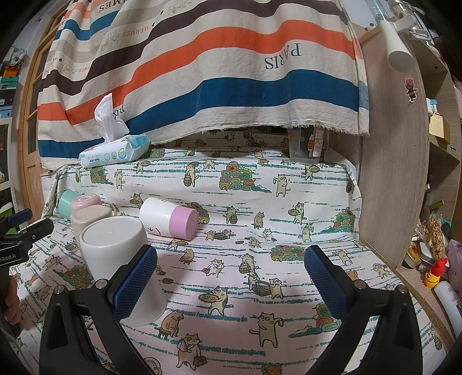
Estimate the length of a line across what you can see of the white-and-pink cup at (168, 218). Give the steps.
Physical span ≈ 7.0 cm
Edges: (164, 236), (172, 202)
Span in pixels = √((172 − 164)² + (236 − 202)²) = 35 px
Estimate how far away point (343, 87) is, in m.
0.261
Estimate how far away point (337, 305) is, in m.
0.061
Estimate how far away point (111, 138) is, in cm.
40.5
